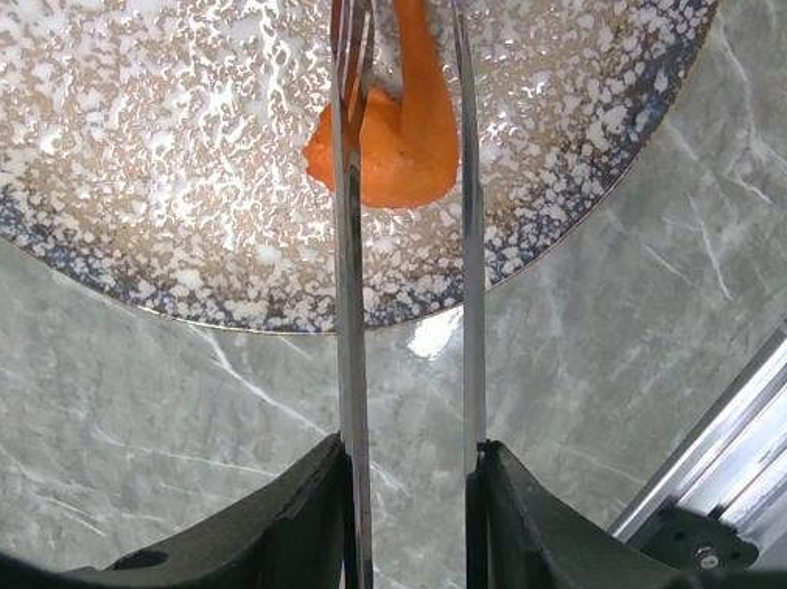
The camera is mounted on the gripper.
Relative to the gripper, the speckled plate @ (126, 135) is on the left.
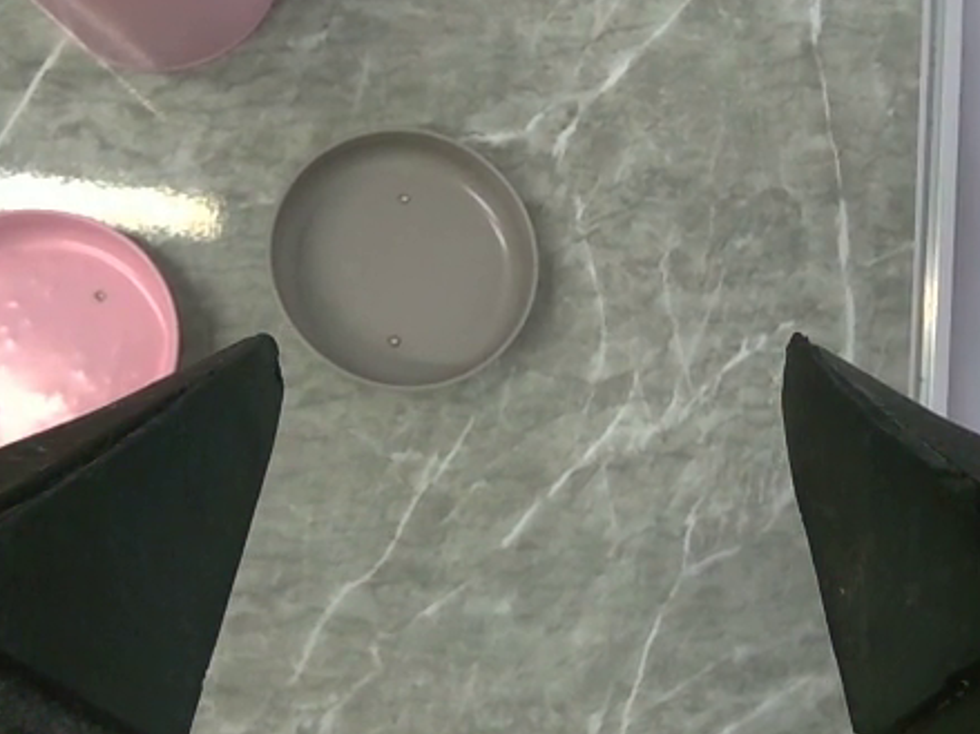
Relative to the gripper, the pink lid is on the left.
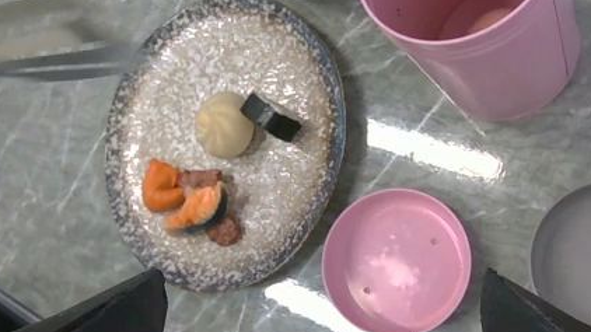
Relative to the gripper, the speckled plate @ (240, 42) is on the left.
